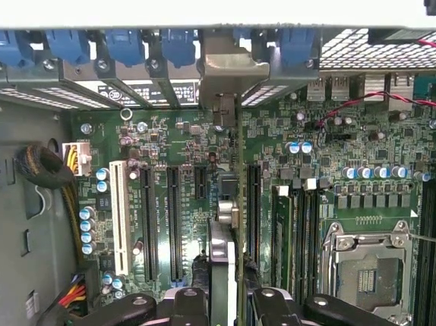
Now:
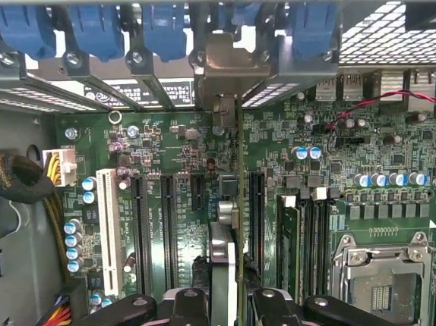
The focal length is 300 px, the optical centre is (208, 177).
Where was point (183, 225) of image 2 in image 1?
[186, 212]
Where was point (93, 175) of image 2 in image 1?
[106, 166]
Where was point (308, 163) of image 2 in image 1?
[300, 157]
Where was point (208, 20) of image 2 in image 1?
[213, 31]
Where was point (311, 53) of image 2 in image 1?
[296, 61]
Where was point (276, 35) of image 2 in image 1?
[268, 46]
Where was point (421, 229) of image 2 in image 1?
[403, 218]
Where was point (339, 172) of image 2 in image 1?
[329, 165]
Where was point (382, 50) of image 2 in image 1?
[362, 57]
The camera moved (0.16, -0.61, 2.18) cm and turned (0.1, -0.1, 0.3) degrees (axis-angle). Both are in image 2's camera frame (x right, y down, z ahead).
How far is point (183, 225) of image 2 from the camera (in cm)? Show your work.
Match in image 1: (186, 212)
Lens distortion: small
With the camera's turn undone = (186, 212) rotated by (-0.1, 0.1, -0.3) degrees = (187, 213)
Shift in y = 213 - 225 = -12 px
Pixels from centre = 213 - 177 = 36 px
Depth = (focal length × move down - pixels from centre × move ahead) / shift = (300 × (-0.61) - 36 × 2.18) / (-12) = (-183 - 78.48) / (-12) = -261.48 / (-12) = 21.8 cm
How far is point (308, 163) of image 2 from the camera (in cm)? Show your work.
Match in image 1: (300, 157)
Lens distortion: small
With the camera's turn undone = (300, 157) rotated by (-0.1, 0.1, -0.3) degrees = (300, 157)
Shift in x = 300 - 308 = -8 px, too small to triangulate
Depth ≈ 21.1 cm
